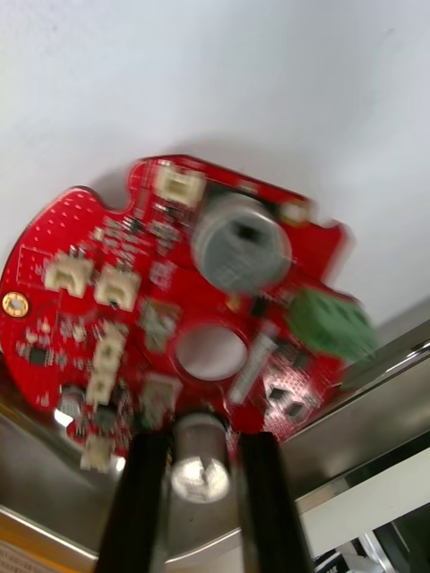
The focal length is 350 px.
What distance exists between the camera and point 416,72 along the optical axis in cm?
9.0

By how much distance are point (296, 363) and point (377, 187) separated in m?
0.06

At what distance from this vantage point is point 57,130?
0.08 meters

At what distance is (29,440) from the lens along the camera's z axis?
0.11 meters

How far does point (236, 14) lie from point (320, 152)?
0.04m

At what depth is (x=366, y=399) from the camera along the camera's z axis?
130 mm

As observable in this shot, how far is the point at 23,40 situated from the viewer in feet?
0.24

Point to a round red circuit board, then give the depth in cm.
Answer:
(134,295), 8.7 cm

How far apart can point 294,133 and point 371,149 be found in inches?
0.95

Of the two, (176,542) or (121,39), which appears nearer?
(121,39)

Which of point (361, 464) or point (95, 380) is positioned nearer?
point (95, 380)

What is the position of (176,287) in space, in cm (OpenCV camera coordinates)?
(-0.8, 0.3, 9.0)

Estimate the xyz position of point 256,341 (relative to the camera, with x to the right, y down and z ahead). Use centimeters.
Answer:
(1.4, 1.7, 9.6)

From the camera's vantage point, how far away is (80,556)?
11.4 cm

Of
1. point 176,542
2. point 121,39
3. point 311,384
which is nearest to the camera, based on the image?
point 121,39

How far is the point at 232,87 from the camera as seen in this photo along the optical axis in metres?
0.08

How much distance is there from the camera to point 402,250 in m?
0.12

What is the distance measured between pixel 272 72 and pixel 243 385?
8.3 centimetres
